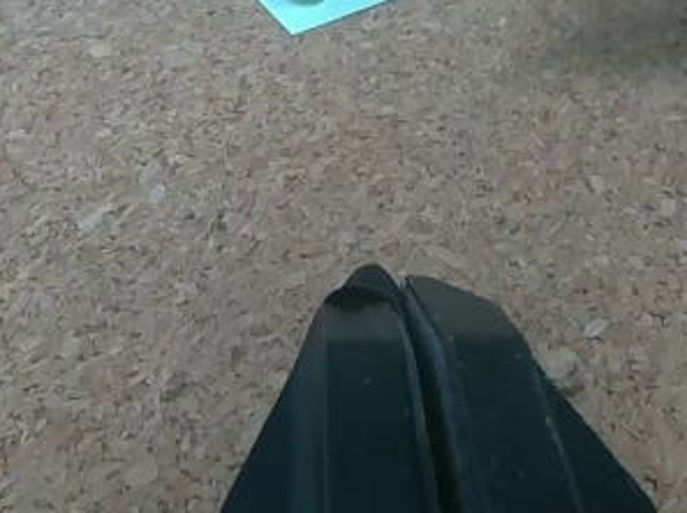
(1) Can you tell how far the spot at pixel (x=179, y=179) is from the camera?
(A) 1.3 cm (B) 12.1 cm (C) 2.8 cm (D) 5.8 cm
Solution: B
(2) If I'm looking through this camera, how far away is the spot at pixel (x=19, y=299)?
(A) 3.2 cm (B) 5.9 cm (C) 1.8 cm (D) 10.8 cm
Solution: D
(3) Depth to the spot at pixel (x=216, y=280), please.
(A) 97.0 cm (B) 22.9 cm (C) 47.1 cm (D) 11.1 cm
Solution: D
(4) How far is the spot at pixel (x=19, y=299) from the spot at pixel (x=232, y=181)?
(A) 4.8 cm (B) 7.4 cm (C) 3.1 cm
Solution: C
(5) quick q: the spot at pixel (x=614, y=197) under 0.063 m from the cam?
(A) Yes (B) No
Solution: B
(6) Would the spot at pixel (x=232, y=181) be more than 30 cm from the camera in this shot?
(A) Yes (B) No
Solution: B
